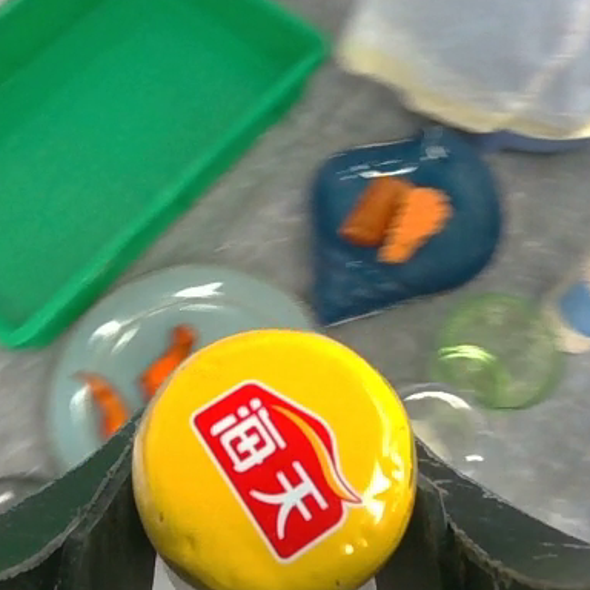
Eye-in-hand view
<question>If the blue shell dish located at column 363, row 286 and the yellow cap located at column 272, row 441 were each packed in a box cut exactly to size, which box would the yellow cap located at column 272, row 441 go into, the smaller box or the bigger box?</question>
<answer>The smaller box.</answer>
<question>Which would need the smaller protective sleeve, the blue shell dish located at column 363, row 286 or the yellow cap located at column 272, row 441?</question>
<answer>The yellow cap.</answer>
